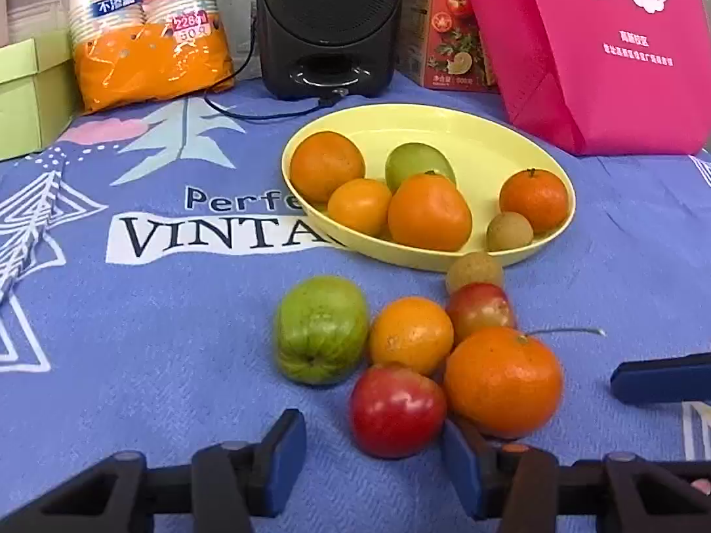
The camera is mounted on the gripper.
**in the frame, does the pink bag at x=599, y=6 sit left or right of the yellow plate at x=487, y=128?**
Right.

**Compared with the yellow plate at x=487, y=128, which side is the green fruit at x=320, y=331 on in the image, left or right?**
Left.

**Given that the red apple won't move, must the pink bag at x=599, y=6 go left or right to reach it?**
Left.

**Would getting the yellow plate at x=487, y=128 to the red apple involve moving it closer to the camera or farther from the camera?**
Closer.

**Which direction on screen, down or up, brings the pink bag at x=599, y=6 to the green fruit at x=320, y=331?**
Down.

